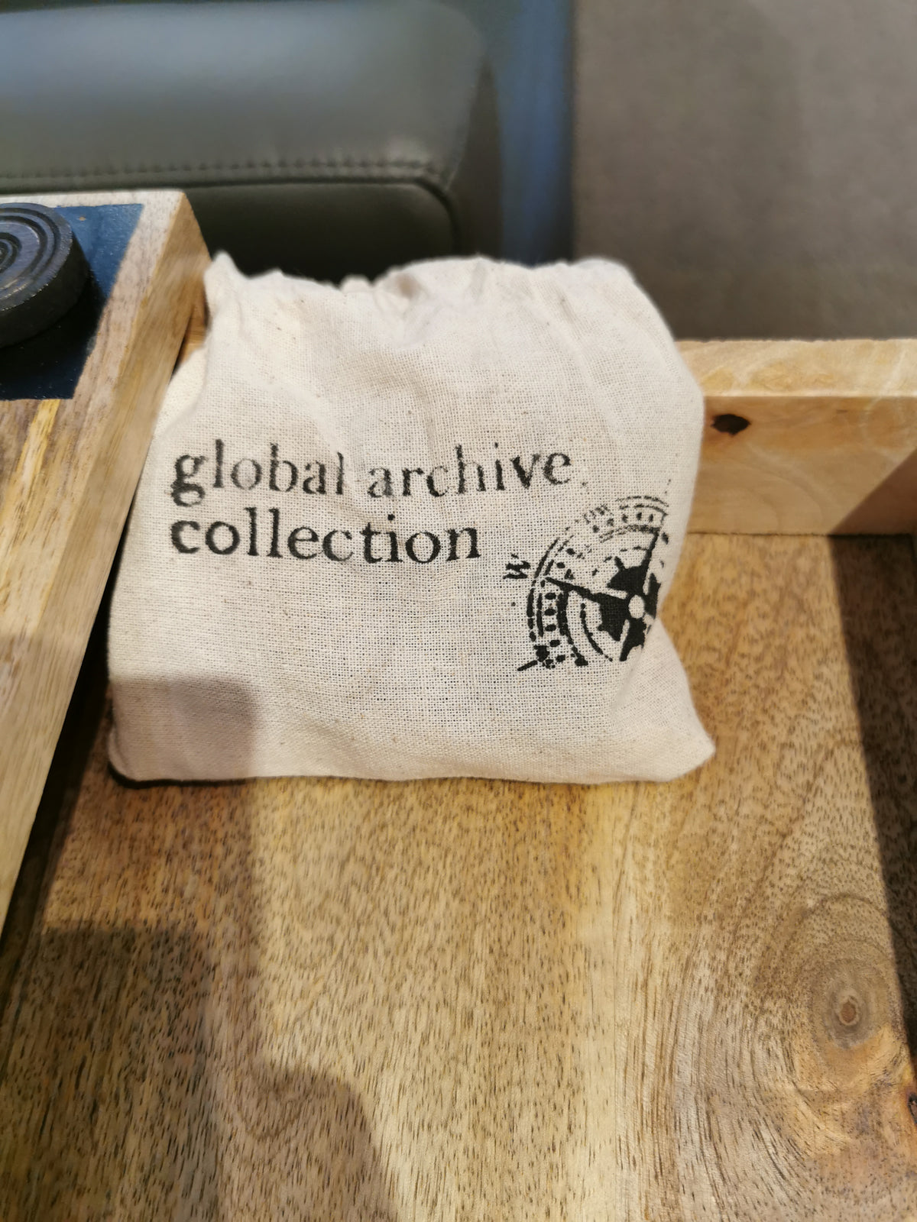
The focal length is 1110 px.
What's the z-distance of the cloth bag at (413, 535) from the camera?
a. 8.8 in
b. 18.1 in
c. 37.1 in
a.
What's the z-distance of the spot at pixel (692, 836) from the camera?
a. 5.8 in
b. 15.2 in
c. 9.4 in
c.
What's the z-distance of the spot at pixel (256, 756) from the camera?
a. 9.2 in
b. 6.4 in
a.
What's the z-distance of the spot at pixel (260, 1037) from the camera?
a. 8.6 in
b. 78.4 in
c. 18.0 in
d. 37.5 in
a.
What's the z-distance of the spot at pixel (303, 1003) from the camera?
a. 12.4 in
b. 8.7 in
b.
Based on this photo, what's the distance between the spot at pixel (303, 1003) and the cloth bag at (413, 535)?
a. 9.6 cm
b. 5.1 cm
a.
